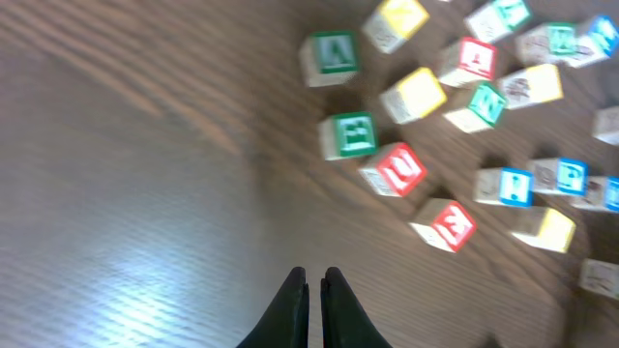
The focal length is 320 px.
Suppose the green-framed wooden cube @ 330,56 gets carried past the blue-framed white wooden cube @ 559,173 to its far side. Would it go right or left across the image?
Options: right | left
right

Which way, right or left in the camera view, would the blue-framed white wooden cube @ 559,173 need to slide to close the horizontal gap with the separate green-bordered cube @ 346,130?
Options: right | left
left

